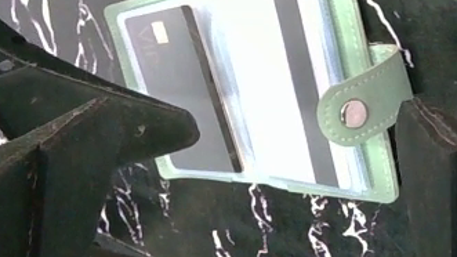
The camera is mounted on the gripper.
To grasp the dark credit card at [164, 36], the jaws have to slide left.
Along where the gripper points, the separation between its tips and the dark credit card at [164, 36] is 9.2 centimetres.
